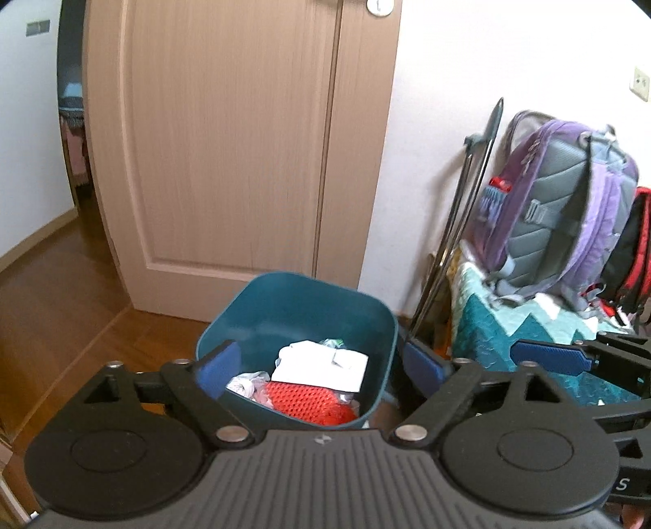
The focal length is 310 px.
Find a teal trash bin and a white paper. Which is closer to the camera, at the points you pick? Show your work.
Teal trash bin: at (305, 313), depth ≈ 51.6 cm
White paper: at (321, 363), depth ≈ 43.0 cm
Comparison: 43.0 < 51.6
Closer to the camera: white paper
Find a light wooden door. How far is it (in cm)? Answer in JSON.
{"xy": [228, 142], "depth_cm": 64.0}
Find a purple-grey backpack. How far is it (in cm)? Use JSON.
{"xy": [562, 212], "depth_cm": 47.0}
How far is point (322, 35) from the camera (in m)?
0.49
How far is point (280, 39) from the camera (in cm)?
49.8
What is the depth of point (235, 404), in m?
0.31
